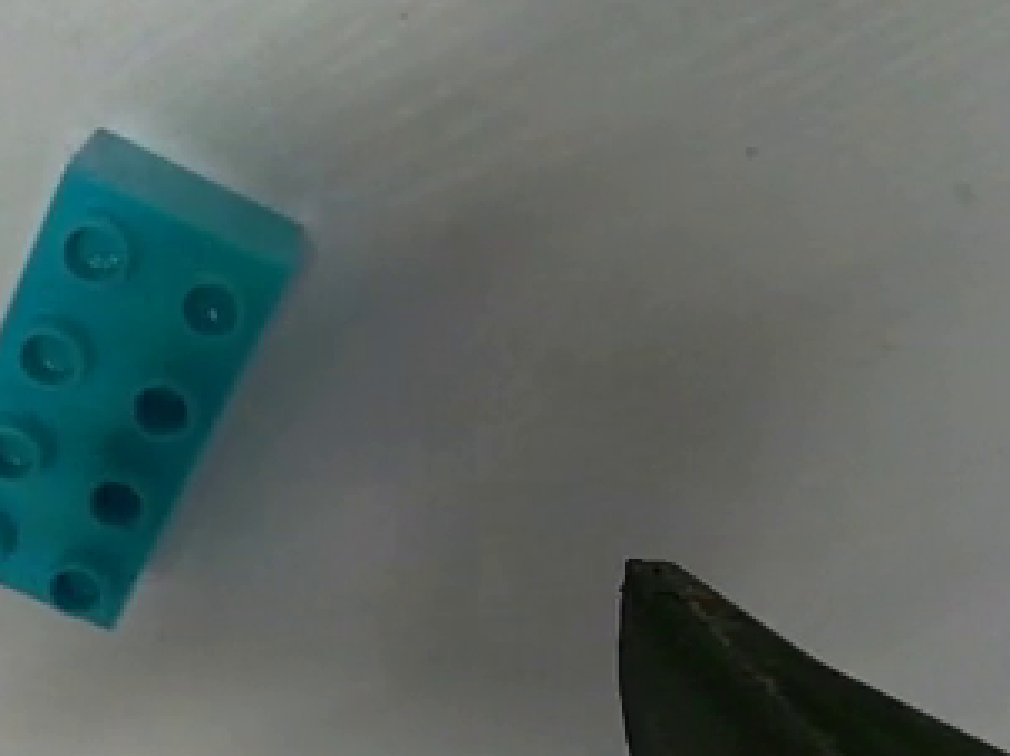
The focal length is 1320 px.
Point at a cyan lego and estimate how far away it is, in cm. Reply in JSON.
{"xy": [152, 286], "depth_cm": 17.0}
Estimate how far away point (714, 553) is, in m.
0.21
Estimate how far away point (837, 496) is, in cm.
20.1
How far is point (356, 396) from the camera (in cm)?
19.7
